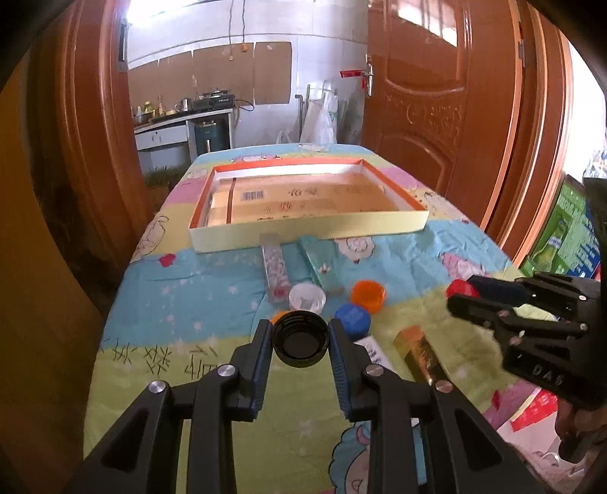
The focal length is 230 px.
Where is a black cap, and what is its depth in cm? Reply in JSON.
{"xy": [301, 339], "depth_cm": 11.2}
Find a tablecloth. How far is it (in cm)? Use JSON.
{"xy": [182, 304], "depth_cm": 18.8}
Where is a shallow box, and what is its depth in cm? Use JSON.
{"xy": [311, 232], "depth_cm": 25.7}
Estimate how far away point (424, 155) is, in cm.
70.0
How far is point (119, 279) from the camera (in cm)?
21.5
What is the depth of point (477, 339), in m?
0.162
